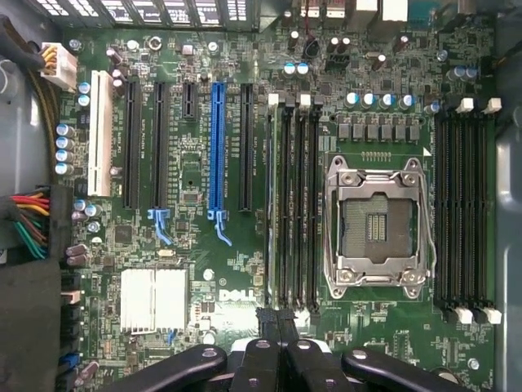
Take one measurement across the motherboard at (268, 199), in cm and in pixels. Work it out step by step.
True size ≈ 30.7 cm
Edge pixels: (77, 199), (493, 199)
Apparent size = 493 - 77 = 416 px
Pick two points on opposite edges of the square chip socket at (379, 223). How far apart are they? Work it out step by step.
True size ≈ 8.4 cm
Edge pixels: (379, 170), (379, 286)
Apparent size = 286 - 170 = 116 px
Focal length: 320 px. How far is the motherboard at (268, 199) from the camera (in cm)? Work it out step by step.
Distance from the camera = focal length * true size / apparent size = 320 * 30.7 / 416 = 23.6 cm
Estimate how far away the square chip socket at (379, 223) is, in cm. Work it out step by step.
Distance from the camera = focal length * true size / apparent size = 320 * 8.4 / 116 = 23.2 cm
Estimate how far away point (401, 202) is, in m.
0.234
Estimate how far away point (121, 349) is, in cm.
22.9
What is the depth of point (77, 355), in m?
0.227
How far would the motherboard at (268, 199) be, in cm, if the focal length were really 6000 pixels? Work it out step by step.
Distance from the camera = focal length * true size / apparent size = 6000 * 30.7 / 416 = 442.8 cm
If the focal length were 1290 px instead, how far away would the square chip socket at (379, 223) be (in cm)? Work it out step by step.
Distance from the camera = focal length * true size / apparent size = 1290 * 8.4 / 116 = 93.4 cm
